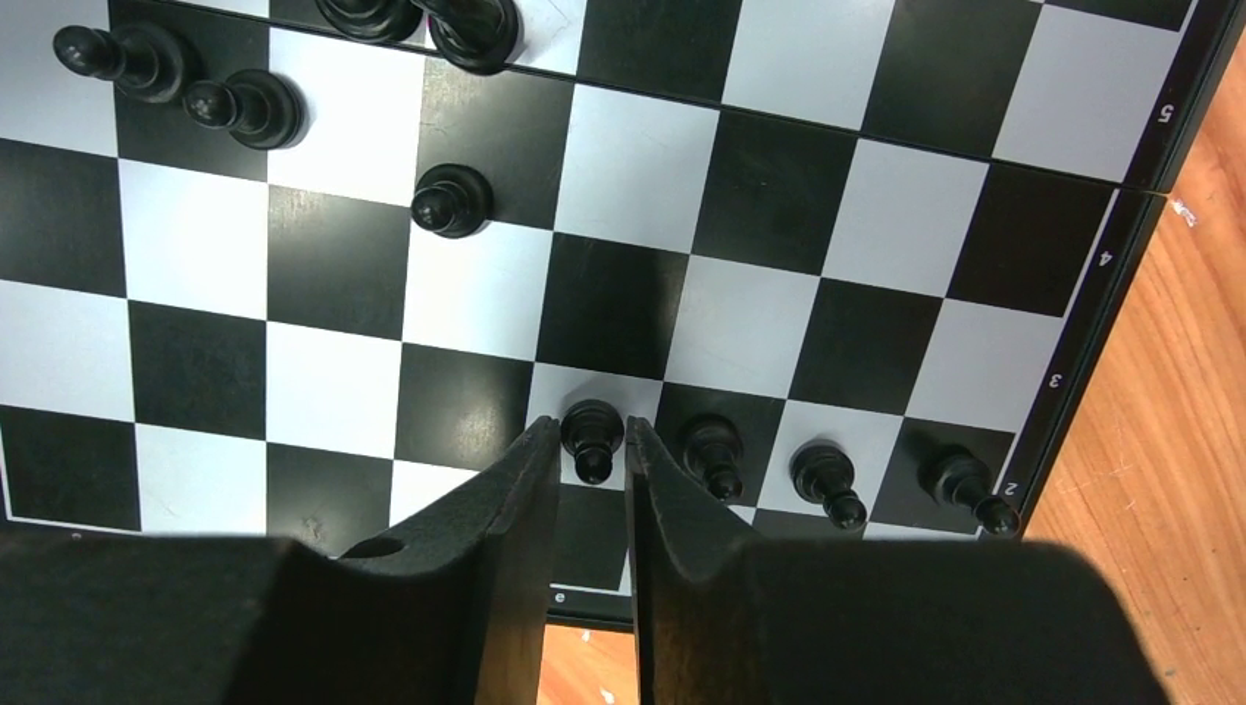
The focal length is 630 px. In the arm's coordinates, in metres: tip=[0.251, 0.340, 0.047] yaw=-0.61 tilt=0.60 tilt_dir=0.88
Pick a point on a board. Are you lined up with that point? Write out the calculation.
Board: at (811, 246)
Going straight down, the gripper lands at: (592, 431)
Error right in the picture ~ 0.051 m
Error up in the picture ~ 0.043 m
Picture right, in the arm's axes = (cos(yaw), sin(yaw)) = (cos(-0.61), sin(-0.61)) = (0.820, -0.573)
Picture up, in the arm's axes = (-sin(yaw), cos(yaw)) = (0.573, 0.820)
Move = error right * picture right + error up * picture up = 0.051 * (0.820, -0.573) + 0.043 * (0.573, 0.820) = (0.066, 0.006) m
Goal = tip + move = (0.251, 0.340) + (0.066, 0.006) = (0.317, 0.346) m
Length of the move = sqrt(0.066**2 + 0.006**2) = 0.066 m
Lined up (within 0.02 m)? 0.066 >= 0.02, so no
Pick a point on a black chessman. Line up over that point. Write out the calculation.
Black chessman: at (249, 106)
Going straight down, the gripper lands at: (592, 431)
Error right in the picture ~ -0.065 m
Error up in the picture ~ 0.070 m
Picture right, in the arm's axes = (cos(yaw), sin(yaw)) = (cos(-0.61), sin(-0.61)) = (0.820, -0.573)
Picture up, in the arm's axes = (-sin(yaw), cos(yaw)) = (0.573, 0.820)
Move = error right * picture right + error up * picture up = -0.065 * (0.820, -0.573) + 0.070 * (0.573, 0.820) = (-0.013, 0.095) m
Goal = tip + move = (0.251, 0.340) + (-0.013, 0.095) = (0.238, 0.435) m
Length of the move = sqrt((-0.013)**2 + 0.095**2) = 0.096 m
Lined up before the move (within 0.02 m)? 0.096 >= 0.02, so no
